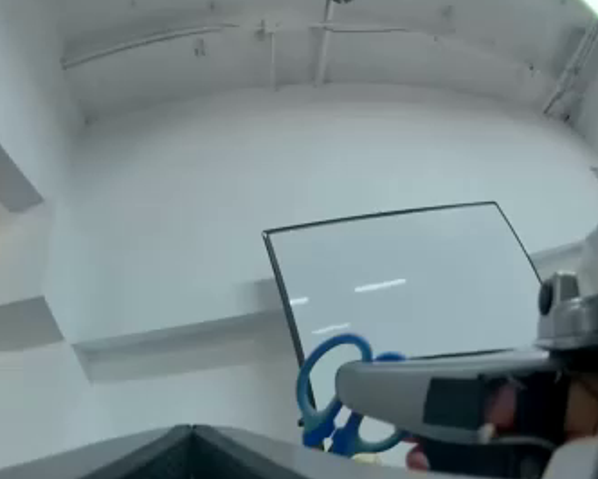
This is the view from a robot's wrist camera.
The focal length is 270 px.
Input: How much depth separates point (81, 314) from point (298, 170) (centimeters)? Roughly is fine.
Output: 66 centimetres.
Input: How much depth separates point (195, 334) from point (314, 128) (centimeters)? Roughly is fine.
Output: 72 centimetres.
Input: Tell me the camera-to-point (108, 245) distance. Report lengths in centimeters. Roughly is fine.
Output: 100 centimetres.
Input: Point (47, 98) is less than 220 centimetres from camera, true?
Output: Yes.
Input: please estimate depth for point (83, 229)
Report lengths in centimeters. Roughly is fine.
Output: 102 centimetres.
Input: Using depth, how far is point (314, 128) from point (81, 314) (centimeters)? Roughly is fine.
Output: 163 centimetres.
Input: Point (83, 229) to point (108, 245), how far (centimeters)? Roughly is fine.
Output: 20 centimetres.
